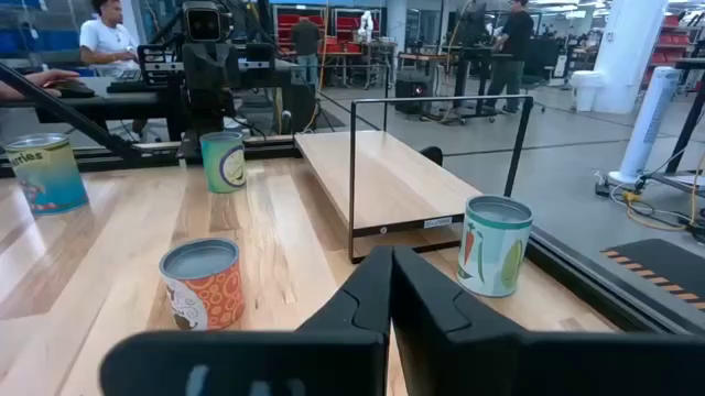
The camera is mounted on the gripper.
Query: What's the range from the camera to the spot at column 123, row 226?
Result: about 0.47 meters
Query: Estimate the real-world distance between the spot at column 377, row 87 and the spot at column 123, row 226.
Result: about 4.70 meters
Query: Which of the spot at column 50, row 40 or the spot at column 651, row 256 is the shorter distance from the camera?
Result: the spot at column 651, row 256
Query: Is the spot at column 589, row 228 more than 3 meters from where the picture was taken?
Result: no
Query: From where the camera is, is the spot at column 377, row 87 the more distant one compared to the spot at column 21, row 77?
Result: yes
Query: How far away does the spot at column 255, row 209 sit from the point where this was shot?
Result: about 0.53 meters
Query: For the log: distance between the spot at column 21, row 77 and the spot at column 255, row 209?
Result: about 0.48 meters
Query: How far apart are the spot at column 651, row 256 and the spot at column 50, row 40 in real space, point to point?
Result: about 5.85 meters
